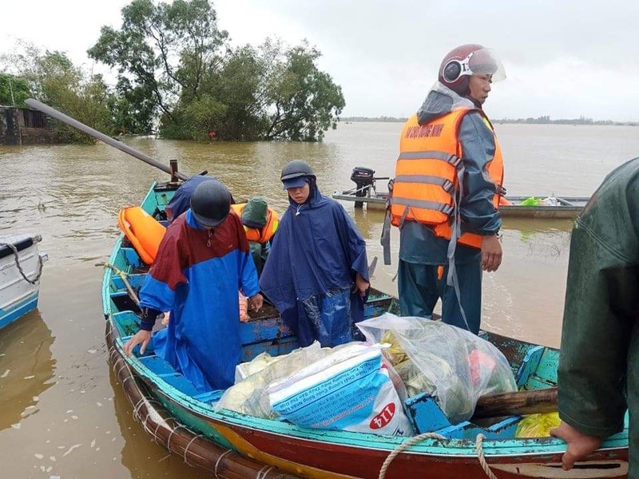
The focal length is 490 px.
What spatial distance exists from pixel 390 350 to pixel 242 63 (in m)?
33.6

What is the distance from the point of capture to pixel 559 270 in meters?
8.40

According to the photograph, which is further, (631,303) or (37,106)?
(37,106)

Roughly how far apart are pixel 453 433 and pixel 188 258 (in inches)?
70.9

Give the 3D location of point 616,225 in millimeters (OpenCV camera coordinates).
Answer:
(653, -31, 1084)

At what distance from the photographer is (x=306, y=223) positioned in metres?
3.39

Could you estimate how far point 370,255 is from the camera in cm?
923

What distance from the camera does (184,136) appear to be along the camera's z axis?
117ft

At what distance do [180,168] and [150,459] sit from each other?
1751 cm

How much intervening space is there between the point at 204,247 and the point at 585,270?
2.36 m

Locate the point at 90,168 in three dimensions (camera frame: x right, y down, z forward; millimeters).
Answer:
(-8829, -2758, 19000)

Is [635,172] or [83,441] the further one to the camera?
[83,441]

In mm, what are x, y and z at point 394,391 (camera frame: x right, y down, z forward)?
(345, 696, 2252)

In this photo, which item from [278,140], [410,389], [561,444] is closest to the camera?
[561,444]

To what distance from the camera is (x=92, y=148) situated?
88.5ft

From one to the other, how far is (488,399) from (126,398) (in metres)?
3.05

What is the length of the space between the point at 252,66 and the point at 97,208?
935 inches

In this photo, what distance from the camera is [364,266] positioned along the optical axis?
3.48m

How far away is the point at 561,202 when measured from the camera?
11844mm

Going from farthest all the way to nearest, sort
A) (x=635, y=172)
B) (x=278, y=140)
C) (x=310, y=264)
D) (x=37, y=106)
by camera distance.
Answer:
(x=278, y=140)
(x=37, y=106)
(x=310, y=264)
(x=635, y=172)

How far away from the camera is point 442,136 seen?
113 inches

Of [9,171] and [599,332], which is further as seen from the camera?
[9,171]

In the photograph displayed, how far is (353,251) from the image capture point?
3506mm
